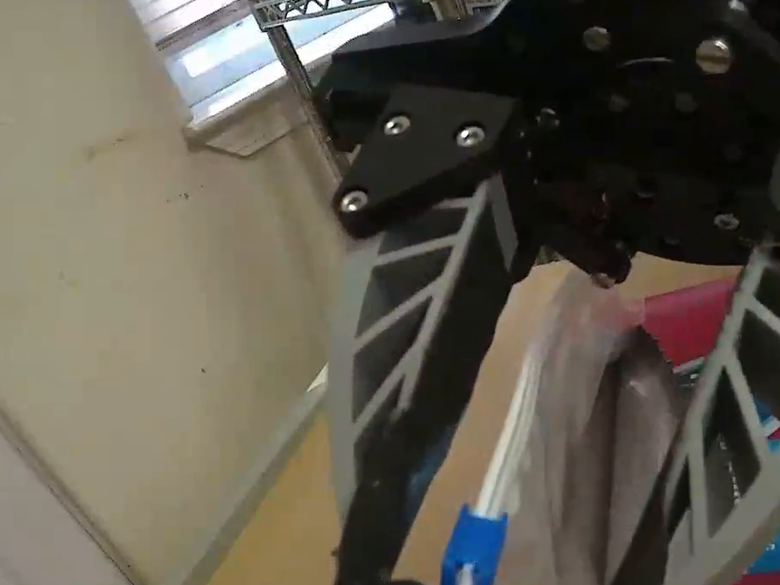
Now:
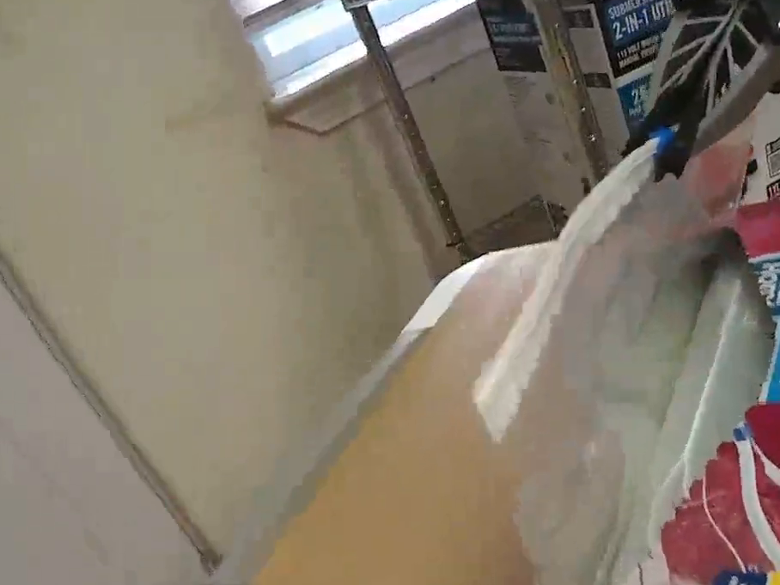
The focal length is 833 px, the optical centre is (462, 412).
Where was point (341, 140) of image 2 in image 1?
[265, 162]
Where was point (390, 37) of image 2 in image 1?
[309, 56]
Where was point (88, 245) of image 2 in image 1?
[2, 283]
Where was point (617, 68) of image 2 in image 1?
hidden
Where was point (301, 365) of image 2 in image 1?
[233, 396]
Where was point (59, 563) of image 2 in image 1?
out of view
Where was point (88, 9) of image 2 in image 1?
out of view
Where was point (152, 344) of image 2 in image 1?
[75, 381]
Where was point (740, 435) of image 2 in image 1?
moved
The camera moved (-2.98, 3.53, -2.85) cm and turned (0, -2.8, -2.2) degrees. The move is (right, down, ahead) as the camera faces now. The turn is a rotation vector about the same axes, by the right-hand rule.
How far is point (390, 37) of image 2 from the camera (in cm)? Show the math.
Match in image 1: (309, 56)
Lens distortion: too large to triangulate
Depth by eye ≈ 112.6 cm
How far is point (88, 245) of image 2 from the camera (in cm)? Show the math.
Match in image 1: (2, 283)
Lens distortion: too large to triangulate
Depth by eye ≈ 104.3 cm
